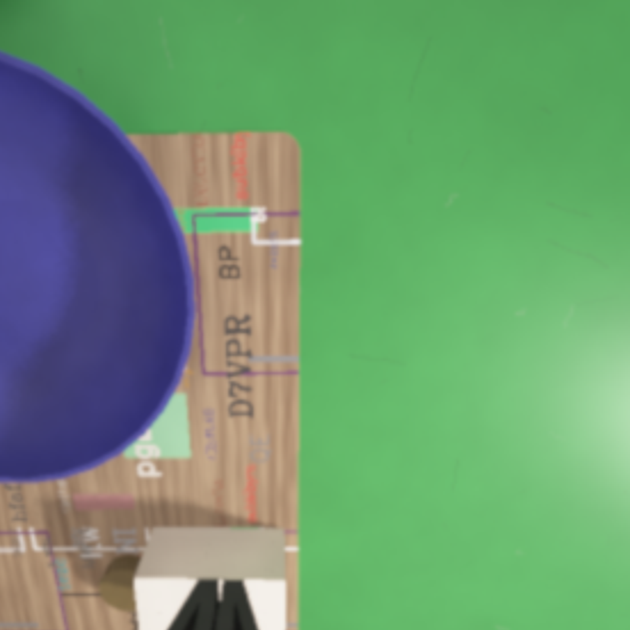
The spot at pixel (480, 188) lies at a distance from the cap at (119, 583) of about 29 centimeters.
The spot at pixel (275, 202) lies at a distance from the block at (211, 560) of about 19 centimeters.
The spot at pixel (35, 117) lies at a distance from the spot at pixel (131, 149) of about 5 centimeters.
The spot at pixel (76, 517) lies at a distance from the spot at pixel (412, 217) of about 25 centimeters.
